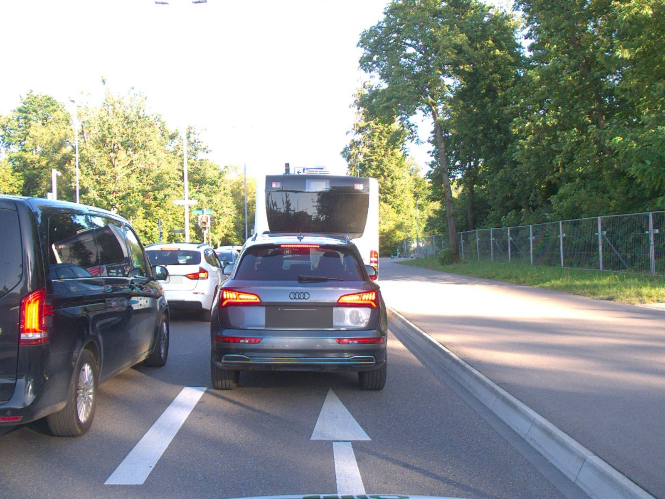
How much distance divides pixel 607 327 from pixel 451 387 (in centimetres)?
432

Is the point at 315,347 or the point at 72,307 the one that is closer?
the point at 72,307

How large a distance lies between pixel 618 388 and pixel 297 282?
3.18m

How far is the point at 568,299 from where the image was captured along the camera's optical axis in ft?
50.9

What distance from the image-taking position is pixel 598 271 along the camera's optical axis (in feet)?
74.0

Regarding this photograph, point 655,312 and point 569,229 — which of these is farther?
point 569,229

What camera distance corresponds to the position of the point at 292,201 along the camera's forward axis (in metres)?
13.3

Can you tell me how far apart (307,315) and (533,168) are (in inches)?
1146

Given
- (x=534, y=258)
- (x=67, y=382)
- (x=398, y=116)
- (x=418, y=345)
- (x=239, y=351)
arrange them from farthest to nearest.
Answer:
(x=398, y=116) → (x=534, y=258) → (x=418, y=345) → (x=239, y=351) → (x=67, y=382)

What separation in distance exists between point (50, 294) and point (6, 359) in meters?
0.49

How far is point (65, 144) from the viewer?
79.0 m

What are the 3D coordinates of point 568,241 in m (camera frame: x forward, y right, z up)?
(28.40, 9.94, 0.31)

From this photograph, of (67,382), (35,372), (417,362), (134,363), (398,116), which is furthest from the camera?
(398,116)

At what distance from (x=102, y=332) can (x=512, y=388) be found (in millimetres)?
3879

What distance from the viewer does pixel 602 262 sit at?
23572 millimetres

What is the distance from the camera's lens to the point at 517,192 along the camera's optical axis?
35391 millimetres

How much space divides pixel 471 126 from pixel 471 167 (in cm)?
989

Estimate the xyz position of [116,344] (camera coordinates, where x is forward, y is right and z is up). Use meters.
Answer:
(6.19, -2.00, -0.84)

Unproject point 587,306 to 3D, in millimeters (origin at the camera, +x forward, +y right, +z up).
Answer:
(13864, 5240, -1114)

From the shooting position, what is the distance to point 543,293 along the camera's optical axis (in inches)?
690

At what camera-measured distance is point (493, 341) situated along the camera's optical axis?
952 centimetres

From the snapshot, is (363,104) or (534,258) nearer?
(534,258)

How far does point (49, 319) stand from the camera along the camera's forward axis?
4.61 meters
